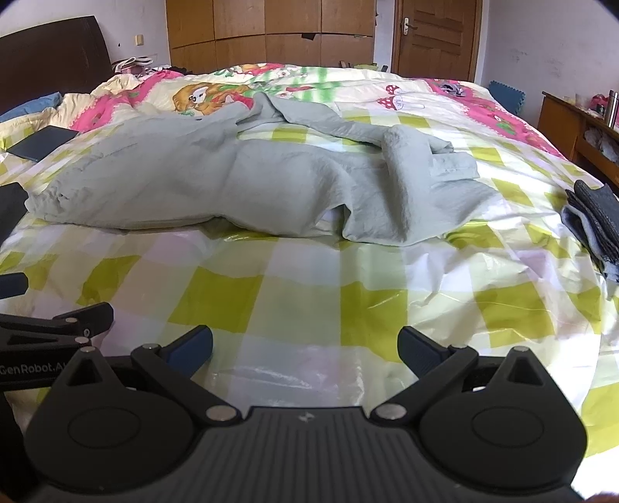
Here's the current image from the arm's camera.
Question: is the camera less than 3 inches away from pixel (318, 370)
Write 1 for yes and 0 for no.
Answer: 0

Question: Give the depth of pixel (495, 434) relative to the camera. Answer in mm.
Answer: About 41 millimeters.

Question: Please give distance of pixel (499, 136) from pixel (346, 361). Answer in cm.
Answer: About 67.1 centimeters.

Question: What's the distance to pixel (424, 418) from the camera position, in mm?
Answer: About 50 millimeters.

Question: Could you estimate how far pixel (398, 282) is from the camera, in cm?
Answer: About 20.6 centimeters.

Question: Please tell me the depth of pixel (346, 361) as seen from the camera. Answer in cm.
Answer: About 15.3 centimeters.

